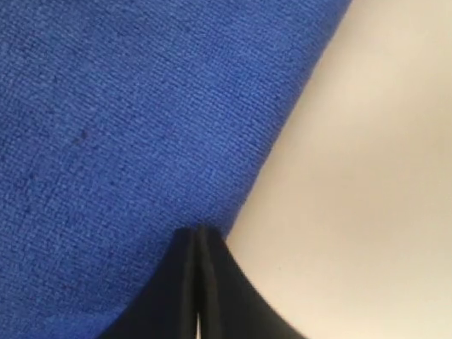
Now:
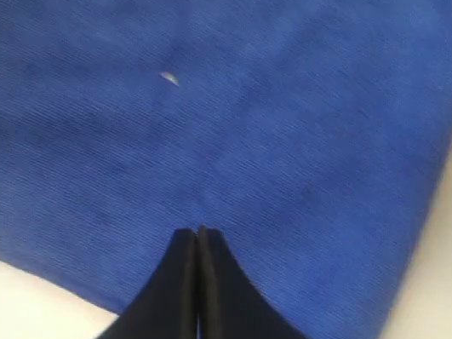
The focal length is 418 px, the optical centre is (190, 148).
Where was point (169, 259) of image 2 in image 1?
on the gripper
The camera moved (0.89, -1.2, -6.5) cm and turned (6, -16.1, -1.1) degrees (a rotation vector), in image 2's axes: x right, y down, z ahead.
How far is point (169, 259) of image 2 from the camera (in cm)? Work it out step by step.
Same point in image 1: it moves with the camera, so can't triangulate
Depth ≈ 9.7 cm
